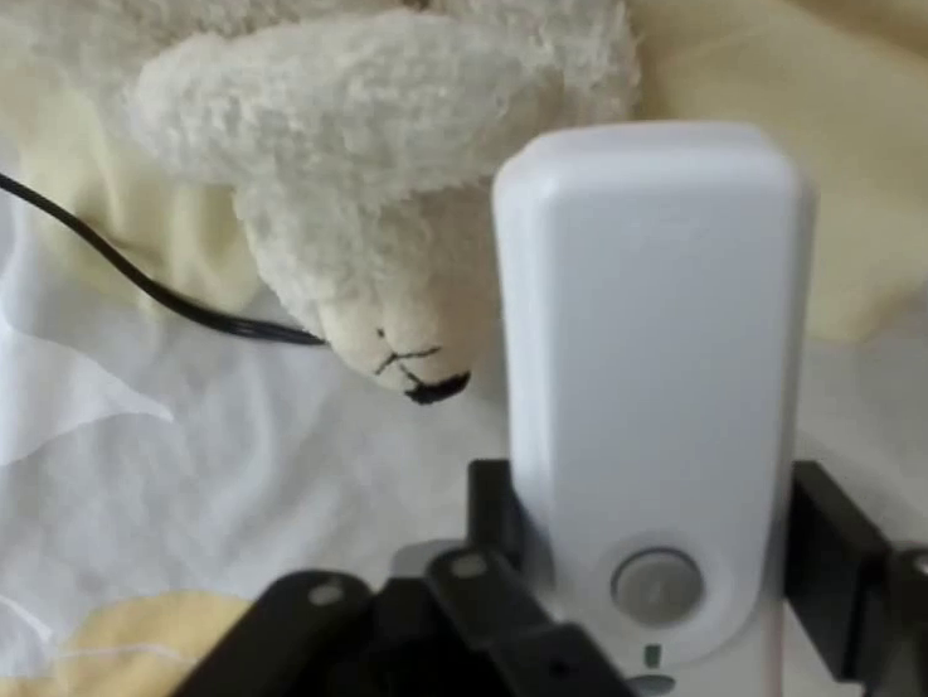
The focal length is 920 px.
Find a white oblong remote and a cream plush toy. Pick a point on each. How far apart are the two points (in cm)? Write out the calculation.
White oblong remote: pixel (655, 335), depth: about 13.0 cm
Cream plush toy: pixel (372, 121), depth: about 15.3 cm
Gap in the image plane: about 5.6 cm
Depth gap = 15.3 - 13.0 = 2.3 cm
Distance = sqrt(gap in the image plane^2 + depth gap^2) = sqrt(5.6^2 + 2.3^2) = 6.1 cm
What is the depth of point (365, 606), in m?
0.116
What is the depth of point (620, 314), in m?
0.128
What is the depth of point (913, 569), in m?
0.123
